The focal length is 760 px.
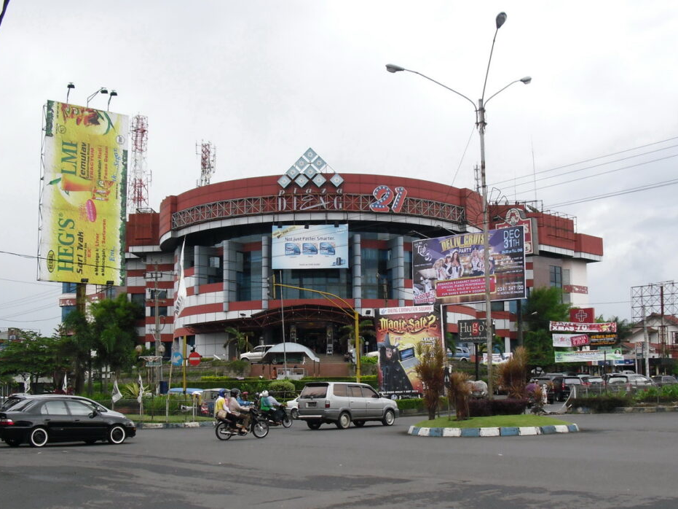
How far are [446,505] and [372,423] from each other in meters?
22.7

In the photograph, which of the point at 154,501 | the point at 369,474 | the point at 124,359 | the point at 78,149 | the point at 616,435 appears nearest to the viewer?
the point at 154,501

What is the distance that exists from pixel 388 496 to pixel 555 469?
149 inches

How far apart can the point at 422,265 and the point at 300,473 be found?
32556mm

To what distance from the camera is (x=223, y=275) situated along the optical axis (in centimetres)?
7359

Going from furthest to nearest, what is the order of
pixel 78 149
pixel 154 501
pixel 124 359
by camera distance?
1. pixel 78 149
2. pixel 124 359
3. pixel 154 501

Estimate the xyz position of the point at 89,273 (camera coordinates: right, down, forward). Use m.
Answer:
(-19.81, 1.54, 60.33)

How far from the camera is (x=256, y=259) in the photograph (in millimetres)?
74395

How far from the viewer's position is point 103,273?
6101 centimetres

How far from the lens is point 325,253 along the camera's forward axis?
69128 millimetres

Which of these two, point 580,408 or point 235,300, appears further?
point 235,300

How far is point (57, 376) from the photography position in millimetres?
49294

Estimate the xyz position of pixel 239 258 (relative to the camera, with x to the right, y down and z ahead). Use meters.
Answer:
(-9.86, 0.40, 74.90)

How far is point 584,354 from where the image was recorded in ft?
228

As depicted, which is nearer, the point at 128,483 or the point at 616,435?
the point at 128,483

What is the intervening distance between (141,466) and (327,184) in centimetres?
5761

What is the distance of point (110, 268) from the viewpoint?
201 ft

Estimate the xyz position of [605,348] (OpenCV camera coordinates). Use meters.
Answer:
(25.50, 8.95, 72.44)

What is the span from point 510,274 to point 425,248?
18.5 feet

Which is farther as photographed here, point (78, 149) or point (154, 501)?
point (78, 149)

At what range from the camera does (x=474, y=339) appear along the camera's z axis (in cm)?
3458

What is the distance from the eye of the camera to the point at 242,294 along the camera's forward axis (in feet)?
247

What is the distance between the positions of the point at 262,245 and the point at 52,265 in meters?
20.2
